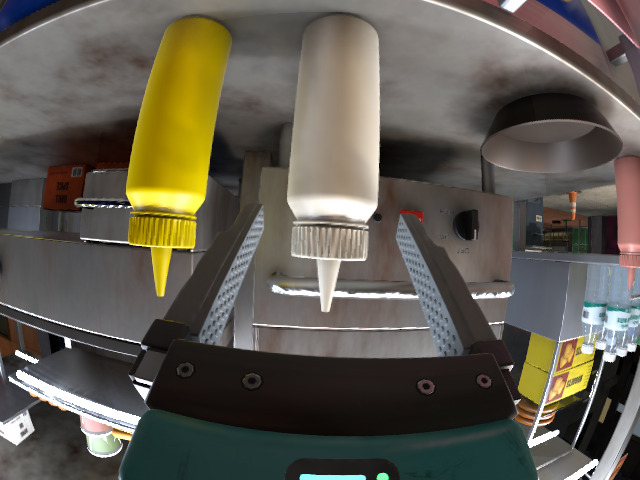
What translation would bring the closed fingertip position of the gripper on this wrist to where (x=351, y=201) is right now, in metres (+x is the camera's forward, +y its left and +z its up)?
(-0.009, -0.011, 0.010)

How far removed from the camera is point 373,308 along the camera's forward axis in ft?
1.18

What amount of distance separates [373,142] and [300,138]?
0.145 feet

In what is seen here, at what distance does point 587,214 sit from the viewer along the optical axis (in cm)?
497.7

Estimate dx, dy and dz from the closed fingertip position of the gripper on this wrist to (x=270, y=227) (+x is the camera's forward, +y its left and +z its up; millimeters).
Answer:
(182, 67, 4)

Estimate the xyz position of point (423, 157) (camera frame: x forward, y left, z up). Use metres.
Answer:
(0.475, -0.182, 0.145)

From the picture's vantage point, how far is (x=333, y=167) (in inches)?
6.16

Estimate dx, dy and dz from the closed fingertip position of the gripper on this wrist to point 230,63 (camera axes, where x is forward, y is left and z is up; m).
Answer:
(0.059, 0.090, 0.153)

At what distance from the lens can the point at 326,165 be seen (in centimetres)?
15.7

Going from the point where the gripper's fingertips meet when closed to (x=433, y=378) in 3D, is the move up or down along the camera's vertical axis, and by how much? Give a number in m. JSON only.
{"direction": "down", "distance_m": 0.042}

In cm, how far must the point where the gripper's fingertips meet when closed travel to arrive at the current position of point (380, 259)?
21.0

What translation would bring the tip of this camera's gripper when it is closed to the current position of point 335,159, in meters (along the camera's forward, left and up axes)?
(-0.011, -0.002, 0.033)

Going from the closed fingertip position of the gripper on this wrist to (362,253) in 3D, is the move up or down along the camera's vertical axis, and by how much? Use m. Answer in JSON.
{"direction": "down", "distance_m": 0.019}

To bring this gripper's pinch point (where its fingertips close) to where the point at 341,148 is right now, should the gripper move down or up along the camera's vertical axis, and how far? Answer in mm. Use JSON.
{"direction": "up", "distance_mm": 40}

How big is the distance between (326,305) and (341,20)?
19.2 centimetres

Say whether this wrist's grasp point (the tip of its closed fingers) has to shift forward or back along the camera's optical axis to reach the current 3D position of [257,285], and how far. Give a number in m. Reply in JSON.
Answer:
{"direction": "forward", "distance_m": 0.180}

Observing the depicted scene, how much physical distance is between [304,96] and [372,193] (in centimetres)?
7.5

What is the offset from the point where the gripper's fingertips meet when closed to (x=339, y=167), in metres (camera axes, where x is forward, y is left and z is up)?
(-0.011, -0.004, 0.029)

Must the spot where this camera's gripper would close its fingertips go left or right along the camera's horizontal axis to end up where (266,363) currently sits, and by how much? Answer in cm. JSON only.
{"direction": "left", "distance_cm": 1.8}

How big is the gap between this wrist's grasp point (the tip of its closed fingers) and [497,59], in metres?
0.20
